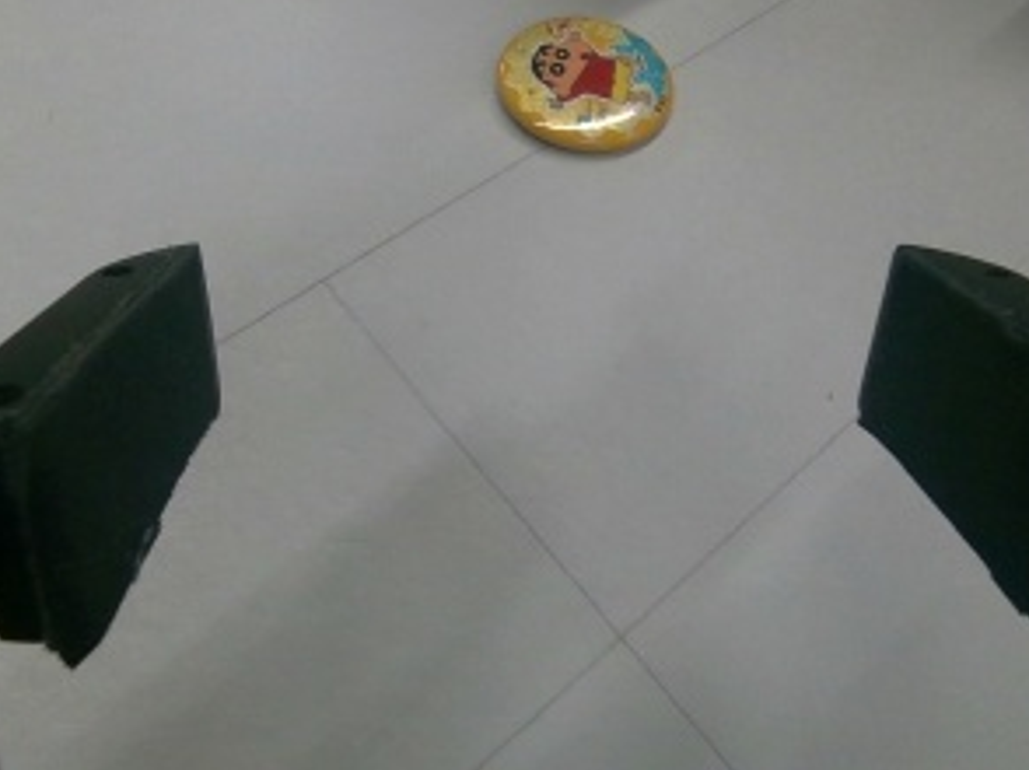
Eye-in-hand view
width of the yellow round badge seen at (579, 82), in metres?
0.041 m
